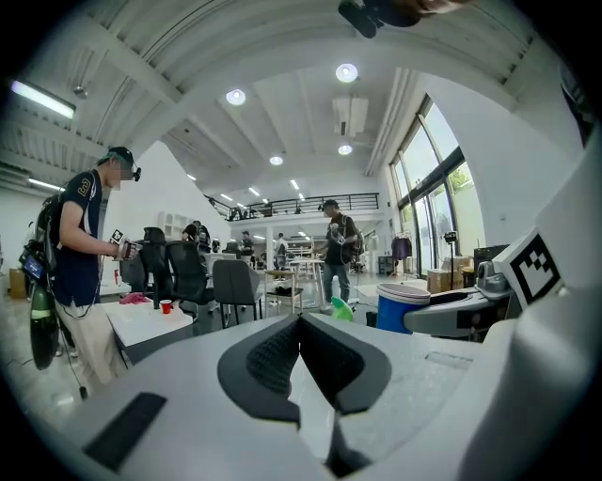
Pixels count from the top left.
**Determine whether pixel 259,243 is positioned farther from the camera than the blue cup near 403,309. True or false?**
True.

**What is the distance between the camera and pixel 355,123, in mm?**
About 3705mm from the camera.

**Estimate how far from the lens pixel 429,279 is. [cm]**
It's about 208.9cm away.

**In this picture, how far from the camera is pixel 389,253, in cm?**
The camera is 480.2cm from pixel 389,253.

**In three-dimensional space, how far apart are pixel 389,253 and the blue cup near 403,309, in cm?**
I'd say 571.0cm.

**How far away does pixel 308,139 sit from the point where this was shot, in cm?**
It's roughly 534.8cm from the lens.

